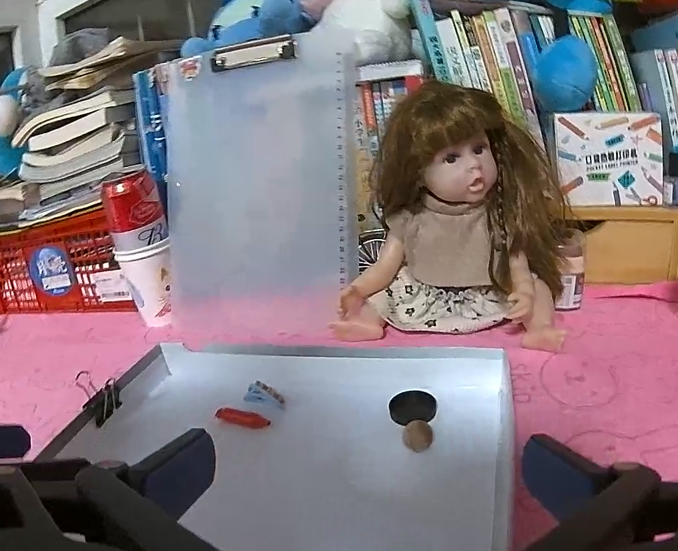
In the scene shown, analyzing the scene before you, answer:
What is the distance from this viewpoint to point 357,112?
0.478m

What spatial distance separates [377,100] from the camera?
0.504 meters

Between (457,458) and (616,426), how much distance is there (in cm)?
11.4

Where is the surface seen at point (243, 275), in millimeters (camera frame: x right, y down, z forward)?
(-101, -1, 521)

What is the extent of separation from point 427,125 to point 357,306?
177 millimetres

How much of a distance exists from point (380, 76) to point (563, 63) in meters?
0.188

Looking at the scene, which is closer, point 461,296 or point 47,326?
point 461,296

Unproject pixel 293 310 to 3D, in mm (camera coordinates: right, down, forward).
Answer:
(-46, 35, 502)

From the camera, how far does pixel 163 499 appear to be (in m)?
0.095

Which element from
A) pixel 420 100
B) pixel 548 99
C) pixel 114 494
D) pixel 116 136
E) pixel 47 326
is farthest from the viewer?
pixel 47 326

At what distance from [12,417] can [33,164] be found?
362 millimetres

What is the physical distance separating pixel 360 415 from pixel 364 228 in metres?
0.202

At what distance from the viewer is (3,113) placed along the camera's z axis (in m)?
0.595

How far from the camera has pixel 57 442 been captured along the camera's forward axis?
0.301 metres

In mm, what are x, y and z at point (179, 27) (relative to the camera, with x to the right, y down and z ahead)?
(-281, -434, 758)

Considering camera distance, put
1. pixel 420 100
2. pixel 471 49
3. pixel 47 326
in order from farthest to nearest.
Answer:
pixel 47 326
pixel 471 49
pixel 420 100

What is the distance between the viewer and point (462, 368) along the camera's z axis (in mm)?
352

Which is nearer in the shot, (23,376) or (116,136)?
(23,376)

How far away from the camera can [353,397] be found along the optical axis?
363mm

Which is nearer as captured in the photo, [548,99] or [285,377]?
[285,377]

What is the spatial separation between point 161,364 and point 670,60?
0.582m

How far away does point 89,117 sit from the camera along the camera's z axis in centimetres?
53.8

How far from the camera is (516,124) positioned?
0.415m
